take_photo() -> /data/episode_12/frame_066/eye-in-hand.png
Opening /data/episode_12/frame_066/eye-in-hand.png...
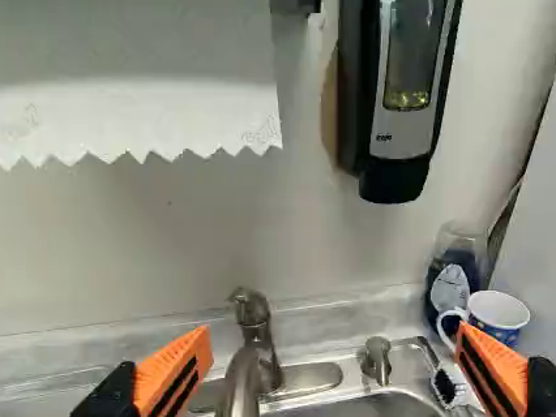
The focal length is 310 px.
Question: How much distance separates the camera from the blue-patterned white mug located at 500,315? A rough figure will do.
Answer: Its depth is about 402mm.

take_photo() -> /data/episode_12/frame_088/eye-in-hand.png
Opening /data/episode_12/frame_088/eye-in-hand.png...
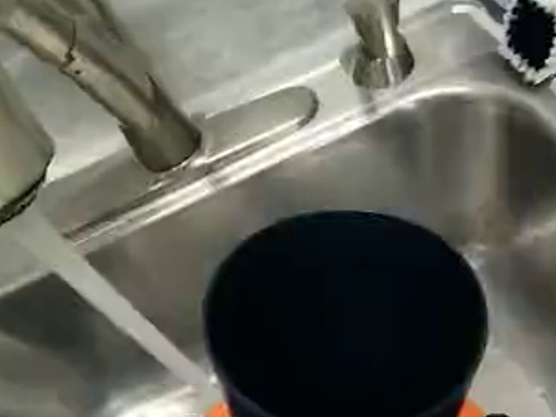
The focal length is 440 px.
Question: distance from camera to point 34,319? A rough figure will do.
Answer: Point 34,319 sits about 421mm away.

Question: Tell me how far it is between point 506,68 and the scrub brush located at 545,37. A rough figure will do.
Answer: That's roughly 51mm.

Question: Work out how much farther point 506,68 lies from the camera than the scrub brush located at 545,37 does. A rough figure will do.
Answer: It's 51mm deeper.

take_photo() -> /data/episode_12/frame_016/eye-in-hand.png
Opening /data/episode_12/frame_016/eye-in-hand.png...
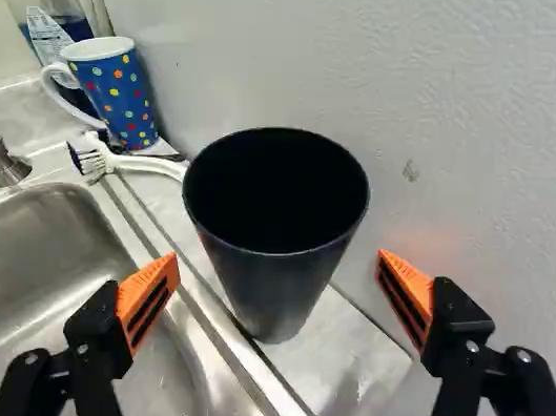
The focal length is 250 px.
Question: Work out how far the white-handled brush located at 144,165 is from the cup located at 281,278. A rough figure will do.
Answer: Somewhere around 325mm.

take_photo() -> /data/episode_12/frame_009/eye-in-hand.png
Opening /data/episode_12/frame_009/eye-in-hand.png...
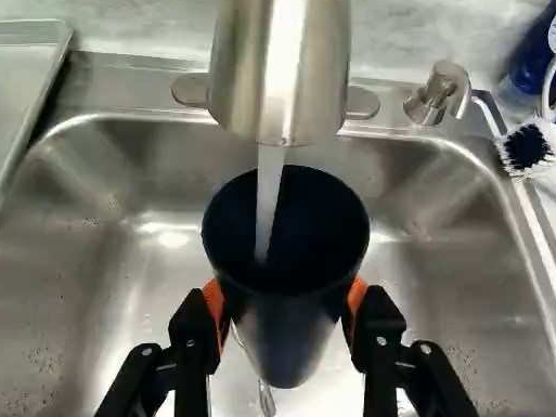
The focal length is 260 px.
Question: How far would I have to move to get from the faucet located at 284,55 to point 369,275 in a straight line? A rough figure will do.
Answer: They're about 432mm apart.

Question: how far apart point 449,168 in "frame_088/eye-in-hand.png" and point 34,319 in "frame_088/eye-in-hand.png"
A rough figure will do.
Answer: 404mm or so.

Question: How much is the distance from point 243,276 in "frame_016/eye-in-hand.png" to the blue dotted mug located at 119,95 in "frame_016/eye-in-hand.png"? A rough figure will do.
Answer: roughly 348mm

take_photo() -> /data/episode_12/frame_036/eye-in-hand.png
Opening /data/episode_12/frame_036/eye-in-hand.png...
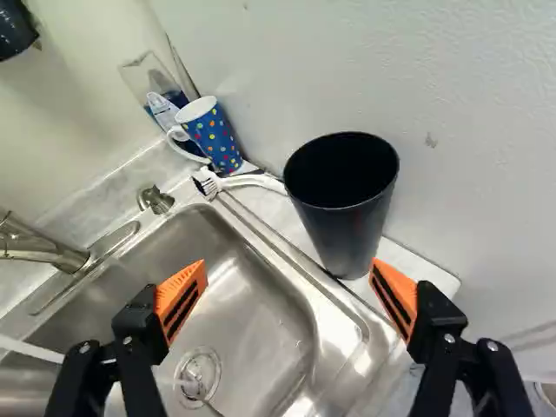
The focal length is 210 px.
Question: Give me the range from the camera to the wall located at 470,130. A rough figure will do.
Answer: Looks like 136mm.

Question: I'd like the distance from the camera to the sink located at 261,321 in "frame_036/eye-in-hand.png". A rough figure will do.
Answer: The sink located at 261,321 in "frame_036/eye-in-hand.png" sits about 474mm away.

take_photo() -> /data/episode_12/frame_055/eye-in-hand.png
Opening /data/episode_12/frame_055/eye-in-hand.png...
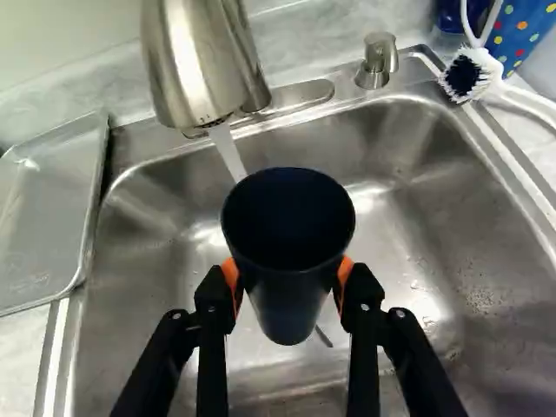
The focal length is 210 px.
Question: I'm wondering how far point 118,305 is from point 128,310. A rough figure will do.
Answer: roughly 17mm

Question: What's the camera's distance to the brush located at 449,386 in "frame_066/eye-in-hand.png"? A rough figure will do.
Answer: Estimated at 405mm.

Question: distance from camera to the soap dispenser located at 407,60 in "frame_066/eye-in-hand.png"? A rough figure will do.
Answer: The camera is 333mm from the soap dispenser located at 407,60 in "frame_066/eye-in-hand.png".

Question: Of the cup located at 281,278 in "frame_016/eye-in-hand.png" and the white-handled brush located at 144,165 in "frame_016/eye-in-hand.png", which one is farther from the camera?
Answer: The white-handled brush is more distant.

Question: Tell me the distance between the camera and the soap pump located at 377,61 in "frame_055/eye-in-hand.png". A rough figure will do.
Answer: 305mm or so.

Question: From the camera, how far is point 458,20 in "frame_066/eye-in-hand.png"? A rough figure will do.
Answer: Depth: 327mm.

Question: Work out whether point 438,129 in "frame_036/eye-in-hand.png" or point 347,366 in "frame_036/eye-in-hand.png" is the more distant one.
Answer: Point 347,366 in "frame_036/eye-in-hand.png" lies farther out.

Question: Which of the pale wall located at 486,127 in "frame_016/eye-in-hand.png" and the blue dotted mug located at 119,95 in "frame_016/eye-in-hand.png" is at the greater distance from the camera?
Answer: The blue dotted mug is deeper.

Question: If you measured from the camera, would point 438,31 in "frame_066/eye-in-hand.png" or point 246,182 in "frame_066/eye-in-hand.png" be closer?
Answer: It looks like point 438,31 in "frame_066/eye-in-hand.png" is nearer.

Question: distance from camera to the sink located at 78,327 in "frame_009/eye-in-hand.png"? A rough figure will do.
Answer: Its depth is about 327mm.

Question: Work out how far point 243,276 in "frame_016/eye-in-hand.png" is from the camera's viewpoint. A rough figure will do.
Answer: Somewhere near 113mm.

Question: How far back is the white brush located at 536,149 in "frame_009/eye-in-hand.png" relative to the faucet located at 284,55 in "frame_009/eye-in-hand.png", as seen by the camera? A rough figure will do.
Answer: By about 196mm.

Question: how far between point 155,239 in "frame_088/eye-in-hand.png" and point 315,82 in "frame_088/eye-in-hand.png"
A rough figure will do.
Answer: Approximately 200mm.

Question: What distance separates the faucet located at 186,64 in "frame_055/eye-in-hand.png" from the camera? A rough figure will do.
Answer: Depth: 93mm.

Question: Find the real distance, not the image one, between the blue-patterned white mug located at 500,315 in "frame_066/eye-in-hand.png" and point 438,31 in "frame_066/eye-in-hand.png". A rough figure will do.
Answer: Estimated: 386mm.

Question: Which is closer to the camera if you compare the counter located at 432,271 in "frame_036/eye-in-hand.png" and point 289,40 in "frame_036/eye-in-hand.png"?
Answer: Should be point 289,40 in "frame_036/eye-in-hand.png".

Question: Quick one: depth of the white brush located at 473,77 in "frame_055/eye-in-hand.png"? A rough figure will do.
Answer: Roughly 255mm from the viewpoint.

